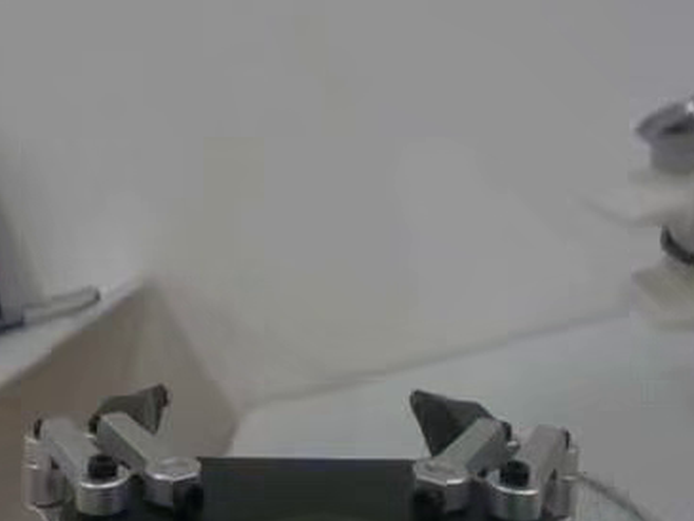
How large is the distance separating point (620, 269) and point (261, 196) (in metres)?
0.390

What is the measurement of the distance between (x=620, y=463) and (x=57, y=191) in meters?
0.646

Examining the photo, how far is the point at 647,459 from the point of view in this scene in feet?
1.523

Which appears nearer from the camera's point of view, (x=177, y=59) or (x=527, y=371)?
(x=527, y=371)

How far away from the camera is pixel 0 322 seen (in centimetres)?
59.0

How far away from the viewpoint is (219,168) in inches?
27.80

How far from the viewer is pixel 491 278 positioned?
0.705 m

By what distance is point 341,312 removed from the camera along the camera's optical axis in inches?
28.66

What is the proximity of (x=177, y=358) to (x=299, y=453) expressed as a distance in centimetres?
22.8

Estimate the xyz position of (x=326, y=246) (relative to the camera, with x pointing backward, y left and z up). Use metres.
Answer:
(-0.714, 0.026, 0.016)

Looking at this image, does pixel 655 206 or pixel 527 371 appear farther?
pixel 527 371

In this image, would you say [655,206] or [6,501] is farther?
[6,501]

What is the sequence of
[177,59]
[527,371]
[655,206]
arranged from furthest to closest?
[177,59]
[527,371]
[655,206]

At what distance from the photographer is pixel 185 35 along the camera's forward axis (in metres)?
0.680

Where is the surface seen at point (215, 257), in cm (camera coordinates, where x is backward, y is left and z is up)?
(-72.9, 15.7, 0.3)

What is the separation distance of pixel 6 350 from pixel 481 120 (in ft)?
1.685

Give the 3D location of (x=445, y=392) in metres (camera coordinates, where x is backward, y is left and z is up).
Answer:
(-0.644, -0.096, -0.131)

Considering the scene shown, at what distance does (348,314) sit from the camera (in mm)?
728

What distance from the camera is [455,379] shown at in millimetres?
666

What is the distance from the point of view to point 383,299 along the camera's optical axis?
720mm

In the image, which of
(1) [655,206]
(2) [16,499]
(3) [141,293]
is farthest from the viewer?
(2) [16,499]

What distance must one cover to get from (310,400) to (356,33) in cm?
41.1

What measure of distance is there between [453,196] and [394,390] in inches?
8.55
